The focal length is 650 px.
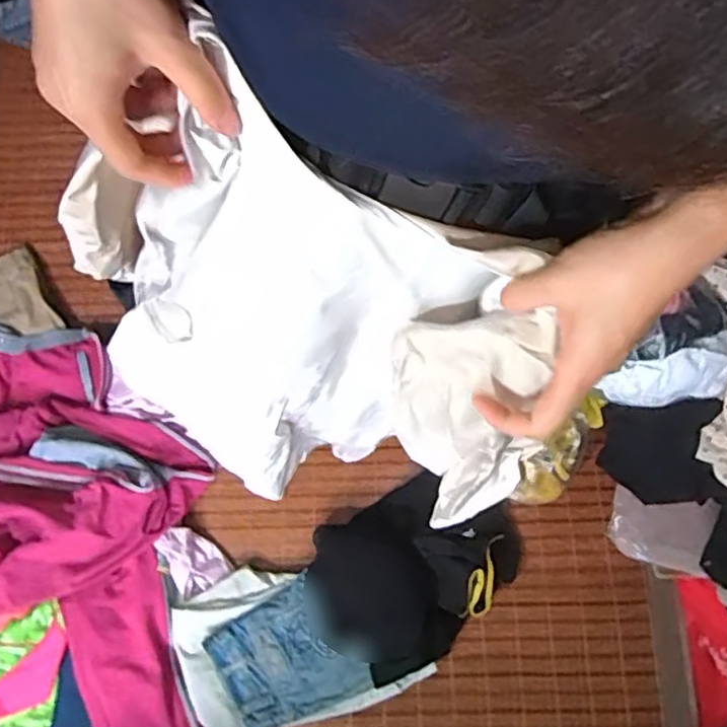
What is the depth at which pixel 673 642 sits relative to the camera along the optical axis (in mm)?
1142

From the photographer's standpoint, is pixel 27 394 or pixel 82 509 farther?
pixel 27 394

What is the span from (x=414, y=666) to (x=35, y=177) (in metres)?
1.260

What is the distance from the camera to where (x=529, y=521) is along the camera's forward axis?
1.212 meters

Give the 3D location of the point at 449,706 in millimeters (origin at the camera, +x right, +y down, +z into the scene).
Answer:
(148, 592, 1126)

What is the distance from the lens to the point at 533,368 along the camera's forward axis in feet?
1.308

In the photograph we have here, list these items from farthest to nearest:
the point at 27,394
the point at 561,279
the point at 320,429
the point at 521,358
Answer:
the point at 27,394, the point at 320,429, the point at 521,358, the point at 561,279

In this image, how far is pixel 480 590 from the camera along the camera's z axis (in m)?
1.118

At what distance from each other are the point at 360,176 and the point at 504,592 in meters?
1.011

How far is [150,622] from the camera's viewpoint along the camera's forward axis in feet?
3.714

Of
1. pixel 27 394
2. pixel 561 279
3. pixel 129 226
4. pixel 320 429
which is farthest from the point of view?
pixel 27 394

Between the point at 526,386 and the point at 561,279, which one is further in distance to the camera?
the point at 526,386

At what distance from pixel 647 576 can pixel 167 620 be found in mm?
859

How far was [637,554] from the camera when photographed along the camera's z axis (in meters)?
1.131

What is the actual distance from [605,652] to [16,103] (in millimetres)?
1657

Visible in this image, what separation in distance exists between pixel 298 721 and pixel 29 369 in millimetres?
810

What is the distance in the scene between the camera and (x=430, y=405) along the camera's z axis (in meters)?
0.475

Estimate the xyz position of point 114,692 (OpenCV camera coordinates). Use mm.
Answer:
(-421, 554, 1078)

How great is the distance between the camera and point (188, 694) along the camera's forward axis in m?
1.103

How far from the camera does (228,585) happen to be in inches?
45.10

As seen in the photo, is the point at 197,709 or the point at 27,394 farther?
the point at 27,394

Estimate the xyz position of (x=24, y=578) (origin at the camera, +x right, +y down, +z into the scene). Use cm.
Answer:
(-56.1, 35.6, 105.2)

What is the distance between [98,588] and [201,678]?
0.770 ft
